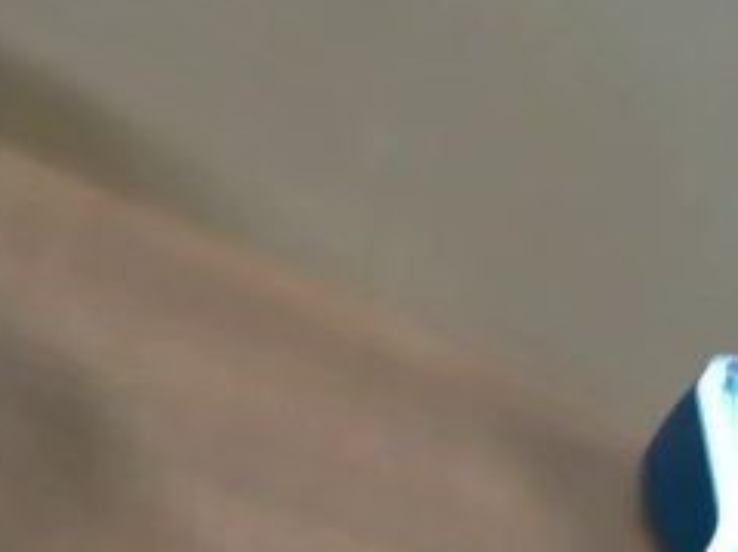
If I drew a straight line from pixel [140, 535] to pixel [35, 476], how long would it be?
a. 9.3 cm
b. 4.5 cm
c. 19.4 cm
b
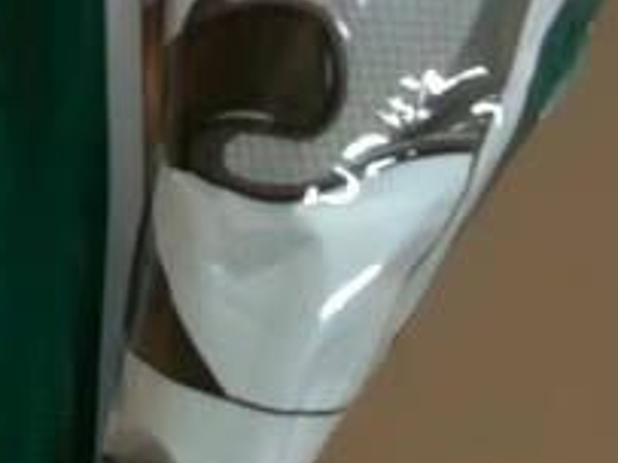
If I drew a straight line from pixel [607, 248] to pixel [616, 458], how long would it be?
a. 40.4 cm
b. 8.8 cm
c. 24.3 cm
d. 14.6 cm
b
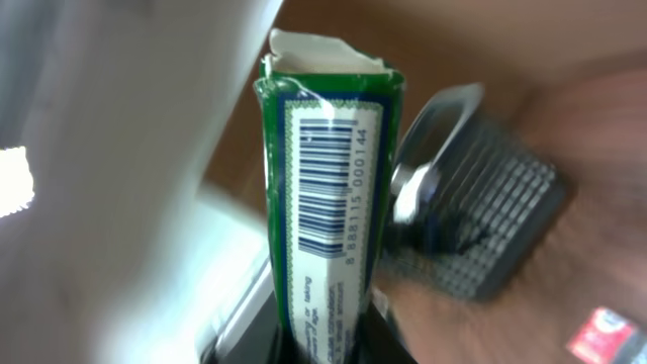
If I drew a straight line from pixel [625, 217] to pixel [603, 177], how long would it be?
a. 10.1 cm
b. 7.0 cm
a
